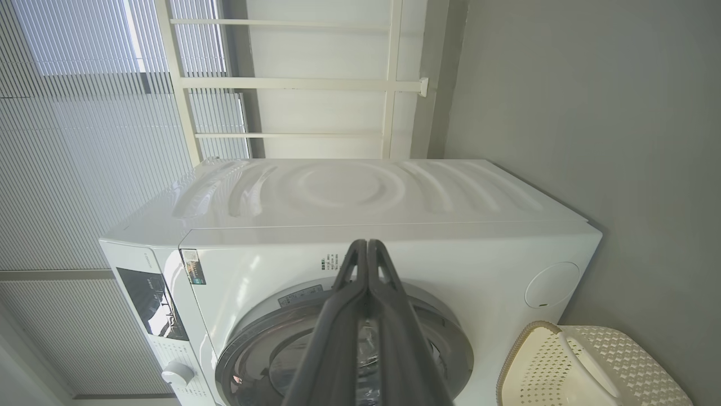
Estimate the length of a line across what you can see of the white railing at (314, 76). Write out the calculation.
Real size ≈ 78.3 cm
Edge pixels: (172, 83), (396, 73)
Apparent size = √((396 - 172)² + (83 - 73)²) = 224 px
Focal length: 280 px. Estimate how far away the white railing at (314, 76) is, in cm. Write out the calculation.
Distance from the camera = focal length · real size / apparent size = 280 · 78.3 / 224 = 97.9 cm
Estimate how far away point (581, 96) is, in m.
0.49
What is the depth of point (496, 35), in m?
0.75
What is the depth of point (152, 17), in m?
0.94
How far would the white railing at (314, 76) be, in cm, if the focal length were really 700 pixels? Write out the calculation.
Distance from the camera = focal length · real size / apparent size = 700 · 78.3 / 224 = 244.7 cm
